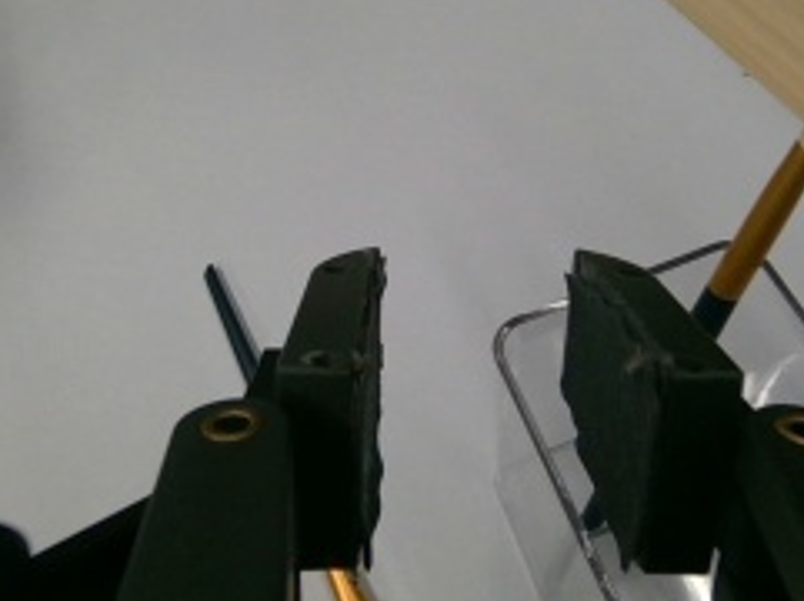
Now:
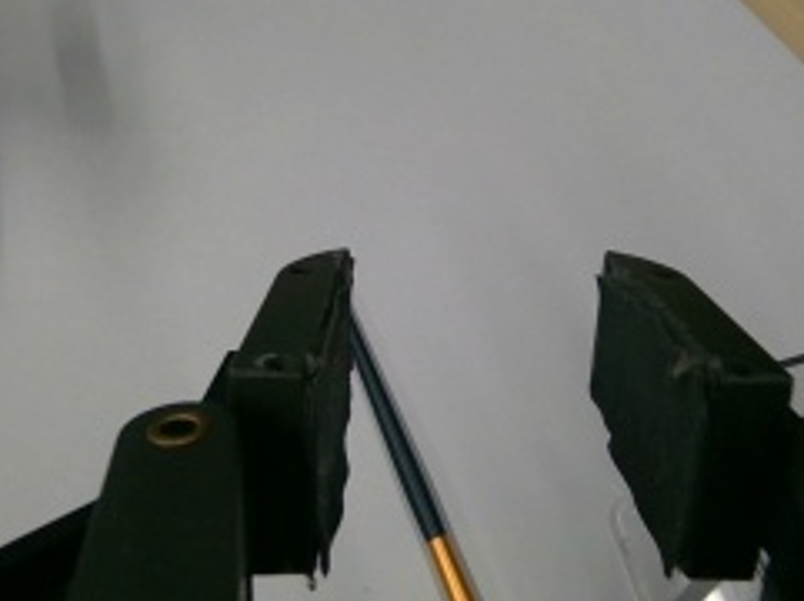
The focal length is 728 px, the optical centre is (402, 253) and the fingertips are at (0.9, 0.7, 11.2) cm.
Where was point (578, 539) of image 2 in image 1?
[465, 507]
